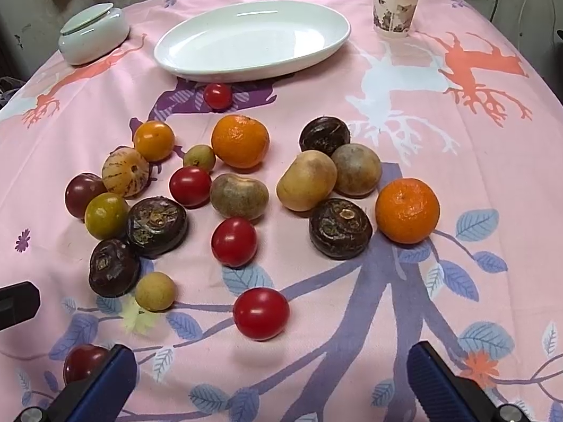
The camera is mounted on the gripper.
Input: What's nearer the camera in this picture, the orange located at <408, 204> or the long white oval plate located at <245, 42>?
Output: The closer one is the orange.
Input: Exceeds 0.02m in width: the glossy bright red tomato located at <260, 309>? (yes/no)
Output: yes
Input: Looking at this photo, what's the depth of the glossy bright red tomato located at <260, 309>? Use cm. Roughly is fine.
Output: Around 18cm.
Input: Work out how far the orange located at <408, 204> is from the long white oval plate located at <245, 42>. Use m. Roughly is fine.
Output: roughly 0.34m
